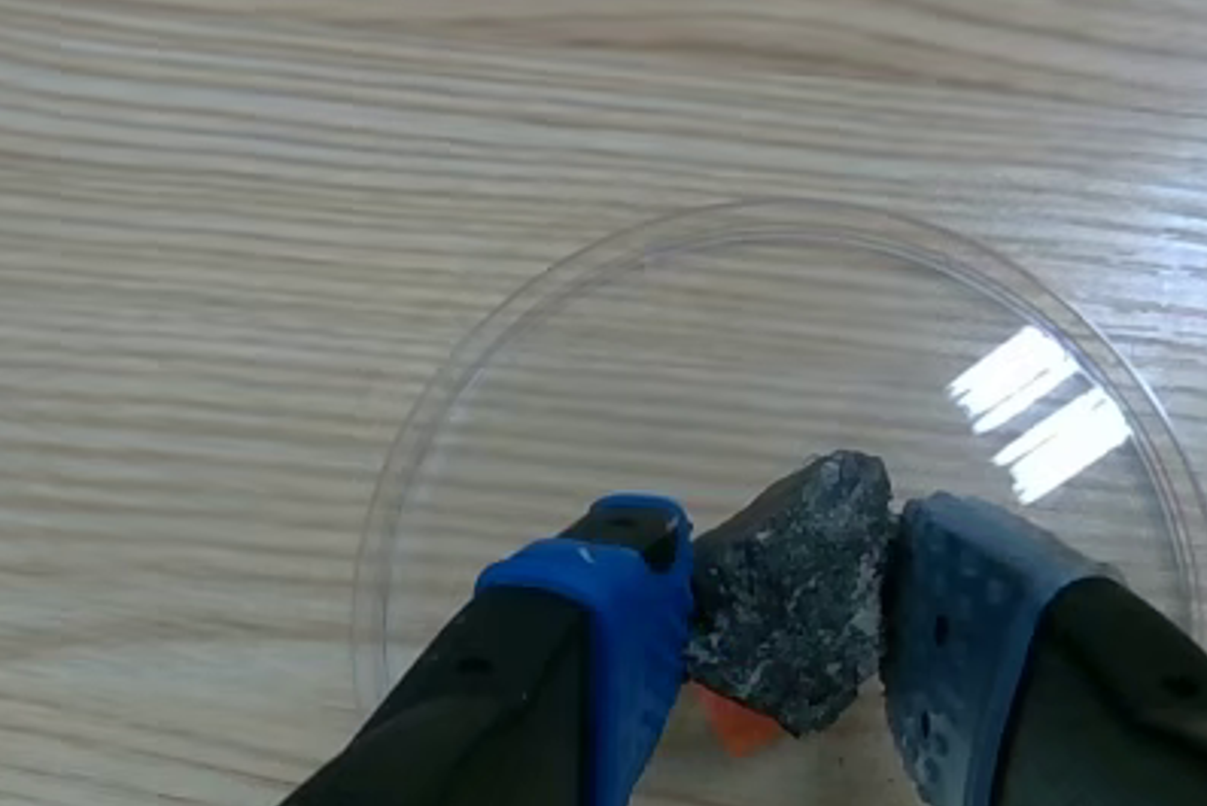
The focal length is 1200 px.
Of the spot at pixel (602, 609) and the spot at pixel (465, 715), the spot at pixel (602, 609) is lower.
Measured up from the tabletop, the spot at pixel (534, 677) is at 3.9 cm.
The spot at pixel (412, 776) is 5.4 cm above the tabletop.
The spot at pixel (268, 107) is 0.0 cm above the tabletop.
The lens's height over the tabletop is 14.1 cm.
